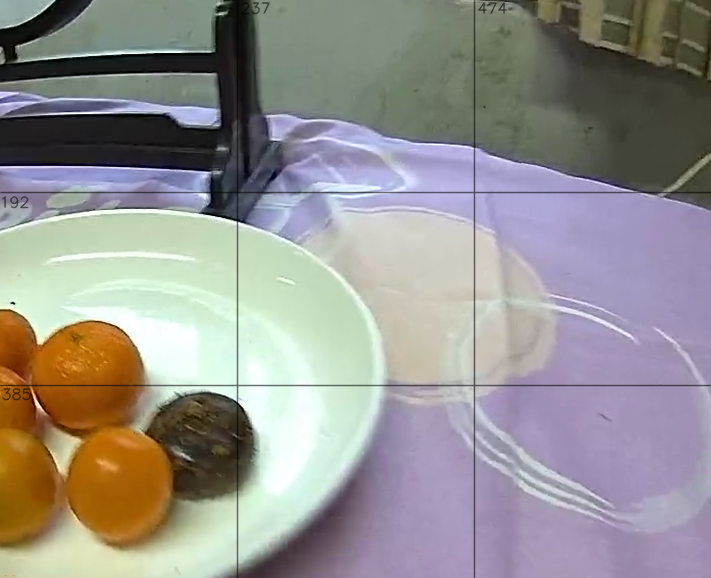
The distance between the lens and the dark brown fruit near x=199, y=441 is 21 centimetres.
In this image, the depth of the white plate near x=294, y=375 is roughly 27 centimetres.
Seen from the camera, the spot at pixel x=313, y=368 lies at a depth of 27 centimetres.
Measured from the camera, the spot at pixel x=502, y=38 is 92 centimetres away.
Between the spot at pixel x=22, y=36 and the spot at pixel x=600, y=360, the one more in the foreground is the spot at pixel x=600, y=360.
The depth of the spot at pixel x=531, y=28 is 90 centimetres.
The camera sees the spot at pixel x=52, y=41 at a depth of 100 centimetres.
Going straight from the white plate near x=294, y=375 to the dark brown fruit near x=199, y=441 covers 7 centimetres.
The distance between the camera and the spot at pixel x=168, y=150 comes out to 41 centimetres.
